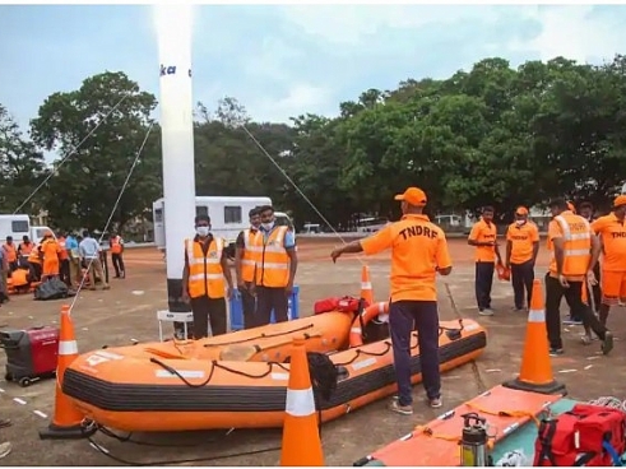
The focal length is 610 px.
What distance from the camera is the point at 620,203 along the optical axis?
23.0ft

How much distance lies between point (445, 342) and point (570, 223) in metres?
2.02

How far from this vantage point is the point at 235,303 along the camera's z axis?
26.5ft

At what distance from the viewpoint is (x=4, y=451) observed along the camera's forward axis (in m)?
4.35

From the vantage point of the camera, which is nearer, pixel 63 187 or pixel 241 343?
pixel 241 343

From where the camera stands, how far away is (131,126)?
132 feet

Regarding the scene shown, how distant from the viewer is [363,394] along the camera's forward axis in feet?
16.2

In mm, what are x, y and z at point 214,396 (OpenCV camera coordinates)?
(-678, 1124, 4194)

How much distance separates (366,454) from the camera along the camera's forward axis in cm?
416

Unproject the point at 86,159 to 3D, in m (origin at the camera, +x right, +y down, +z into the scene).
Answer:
(-14.62, -4.81, 39.17)

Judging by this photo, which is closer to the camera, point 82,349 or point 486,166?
point 82,349

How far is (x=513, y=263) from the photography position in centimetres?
907

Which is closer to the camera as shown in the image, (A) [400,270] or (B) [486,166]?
(A) [400,270]

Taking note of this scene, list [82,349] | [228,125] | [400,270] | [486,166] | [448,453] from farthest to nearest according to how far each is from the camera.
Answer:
[228,125], [486,166], [82,349], [400,270], [448,453]

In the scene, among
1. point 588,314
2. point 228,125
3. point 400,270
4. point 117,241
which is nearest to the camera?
point 400,270

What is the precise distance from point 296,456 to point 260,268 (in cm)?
358

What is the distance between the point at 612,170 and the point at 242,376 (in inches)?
1085

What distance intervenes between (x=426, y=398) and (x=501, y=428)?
3.74 ft

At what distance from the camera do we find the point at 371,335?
6.58m

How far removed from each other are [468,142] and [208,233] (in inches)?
1113

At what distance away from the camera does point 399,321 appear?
16.1ft

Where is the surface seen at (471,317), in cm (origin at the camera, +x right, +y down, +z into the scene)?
(243, 128, 928)

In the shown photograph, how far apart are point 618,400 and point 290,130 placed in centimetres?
4655
